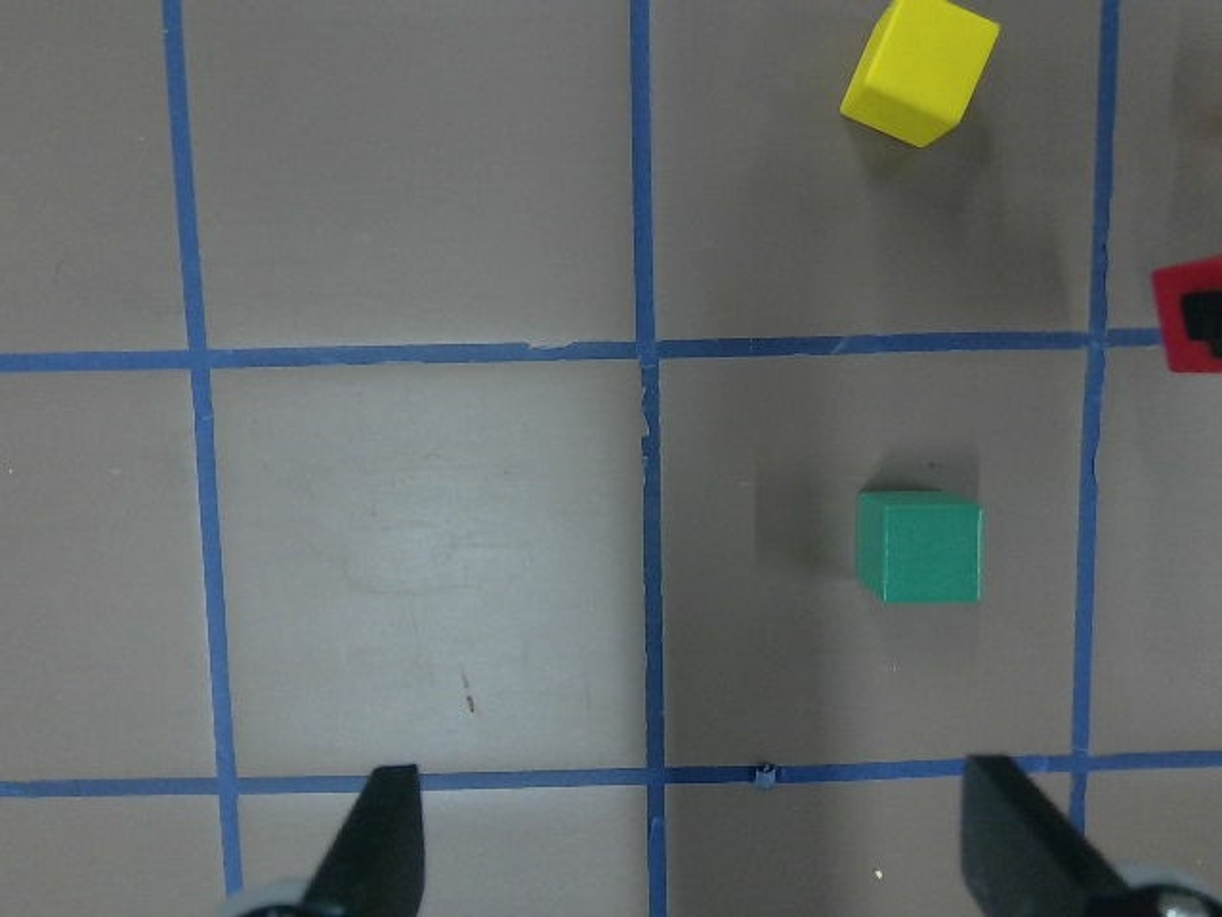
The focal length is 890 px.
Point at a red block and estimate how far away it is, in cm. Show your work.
Position in the image: (1190, 319)
Endpoints: (1186, 264), (1186, 371)
Size in pixels = 371 − 264 = 107 px
True size ≈ 4.7 cm
Depth = focal length × true size / size in pixels = 890 × 4.7 / 107 = 39.1 cm
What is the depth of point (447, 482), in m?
0.481
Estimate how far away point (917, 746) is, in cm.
49.8
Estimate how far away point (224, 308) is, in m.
0.470
